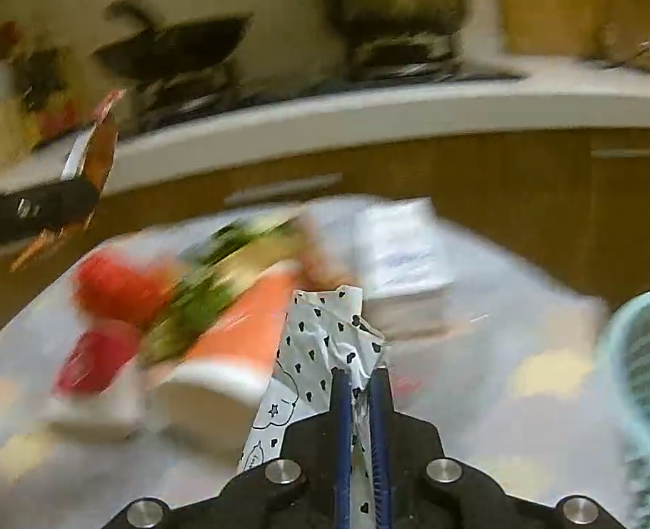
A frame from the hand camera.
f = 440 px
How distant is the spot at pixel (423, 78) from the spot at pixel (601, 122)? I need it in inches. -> 10.4
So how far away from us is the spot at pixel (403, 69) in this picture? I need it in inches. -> 26.6
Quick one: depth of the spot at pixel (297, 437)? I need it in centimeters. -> 9.5
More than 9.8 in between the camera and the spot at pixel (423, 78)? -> yes
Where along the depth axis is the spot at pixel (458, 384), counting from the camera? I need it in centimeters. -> 26.1
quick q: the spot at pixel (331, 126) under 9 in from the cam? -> no
